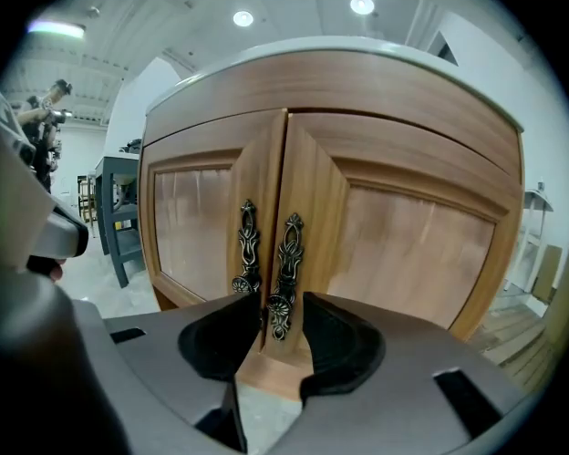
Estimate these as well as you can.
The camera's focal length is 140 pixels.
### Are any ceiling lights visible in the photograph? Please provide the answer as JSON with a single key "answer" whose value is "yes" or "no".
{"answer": "yes"}

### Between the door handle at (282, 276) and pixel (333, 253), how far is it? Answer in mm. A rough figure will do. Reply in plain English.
A string stretched from pixel (333, 253) to the door handle at (282, 276) would measure 47 millimetres.

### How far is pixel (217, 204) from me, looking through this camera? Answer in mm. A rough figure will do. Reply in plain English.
From the viewpoint of this photo, pixel (217, 204) is 135 millimetres away.

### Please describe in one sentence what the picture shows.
The picture shows a wide-angle view of a gripper with black fingertips in front of a wooden cabinet with two closed doors and ornate dark metal handles, in a bright room with a person in the background on the left.

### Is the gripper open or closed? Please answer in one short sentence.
The gripper is open.

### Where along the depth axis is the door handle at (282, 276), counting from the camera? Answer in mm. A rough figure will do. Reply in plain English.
The distance from the camera to the door handle at (282, 276) is 115 millimetres.

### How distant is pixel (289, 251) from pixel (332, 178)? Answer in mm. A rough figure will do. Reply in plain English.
Pixel (332, 178) and pixel (289, 251) are 65 millimetres apart.

